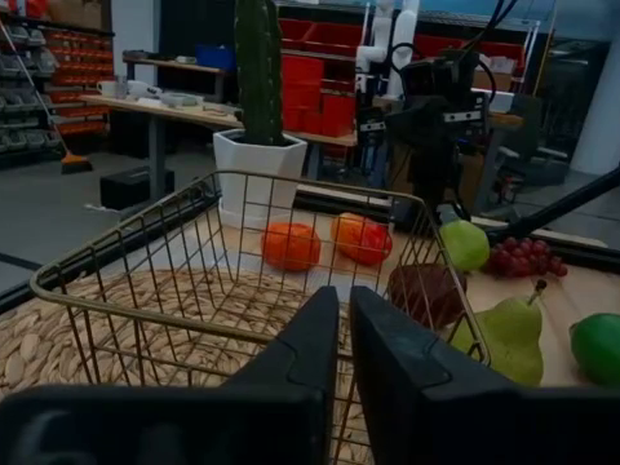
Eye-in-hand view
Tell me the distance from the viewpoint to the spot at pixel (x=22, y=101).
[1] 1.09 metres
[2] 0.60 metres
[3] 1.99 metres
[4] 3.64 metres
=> [4]
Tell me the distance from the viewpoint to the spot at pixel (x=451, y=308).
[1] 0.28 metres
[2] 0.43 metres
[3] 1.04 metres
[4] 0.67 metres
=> [2]
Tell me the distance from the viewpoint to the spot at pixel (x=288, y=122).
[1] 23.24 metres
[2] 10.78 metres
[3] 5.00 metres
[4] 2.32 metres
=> [4]
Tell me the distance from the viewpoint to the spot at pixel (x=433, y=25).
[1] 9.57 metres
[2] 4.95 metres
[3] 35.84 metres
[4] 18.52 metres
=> [2]
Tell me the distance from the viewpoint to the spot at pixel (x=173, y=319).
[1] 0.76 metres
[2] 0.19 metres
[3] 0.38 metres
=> [2]
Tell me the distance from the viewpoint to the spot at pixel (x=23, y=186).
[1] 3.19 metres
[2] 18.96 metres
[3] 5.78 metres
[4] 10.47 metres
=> [1]
